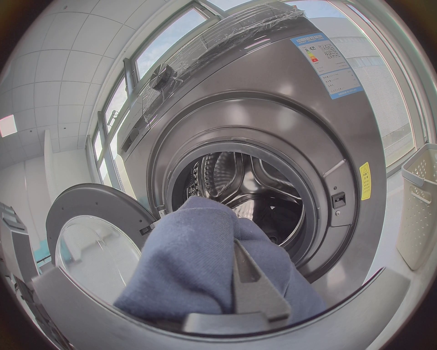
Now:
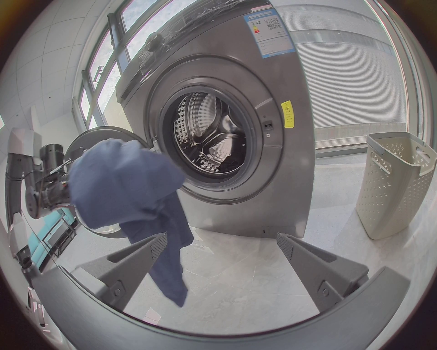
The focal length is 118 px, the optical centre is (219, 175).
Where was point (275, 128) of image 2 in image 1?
[347, 203]
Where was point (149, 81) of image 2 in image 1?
[154, 131]
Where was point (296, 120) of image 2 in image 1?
[371, 188]
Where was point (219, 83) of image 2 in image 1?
[265, 138]
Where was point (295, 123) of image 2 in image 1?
[371, 192]
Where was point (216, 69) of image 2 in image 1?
[259, 114]
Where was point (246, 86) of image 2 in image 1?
[309, 143]
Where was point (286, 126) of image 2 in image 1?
[363, 197]
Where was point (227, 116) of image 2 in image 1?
[249, 172]
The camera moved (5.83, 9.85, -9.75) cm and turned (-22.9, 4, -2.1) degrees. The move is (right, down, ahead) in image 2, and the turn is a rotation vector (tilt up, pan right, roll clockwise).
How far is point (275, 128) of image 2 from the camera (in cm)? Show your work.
Match in image 1: (347, 203)
Lens distortion: too large to triangulate
Depth ≈ 23.8 cm
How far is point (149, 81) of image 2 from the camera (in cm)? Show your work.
Match in image 1: (154, 131)
Lens distortion: too large to triangulate
Depth ≈ 26.8 cm
